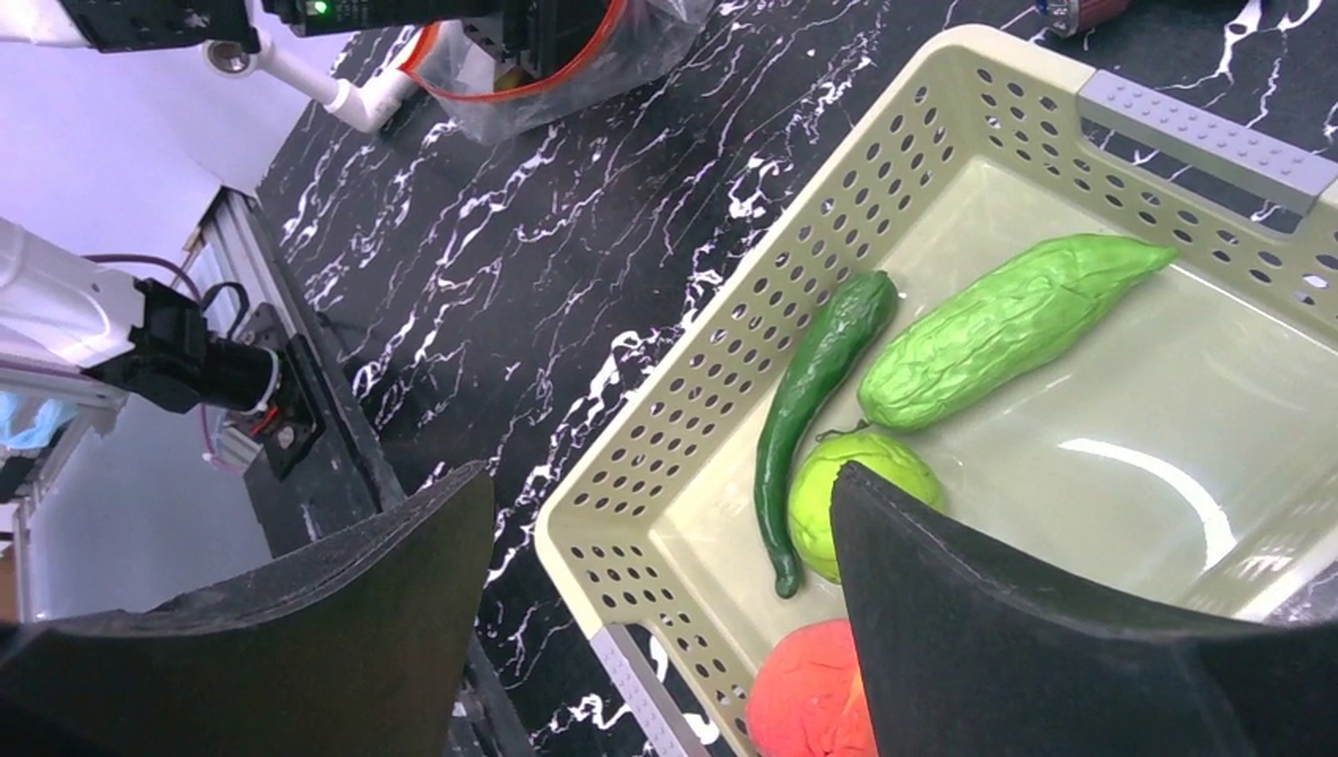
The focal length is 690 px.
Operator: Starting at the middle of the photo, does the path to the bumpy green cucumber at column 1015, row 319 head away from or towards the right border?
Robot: Towards.
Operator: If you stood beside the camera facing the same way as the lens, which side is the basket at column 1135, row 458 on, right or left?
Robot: Right.
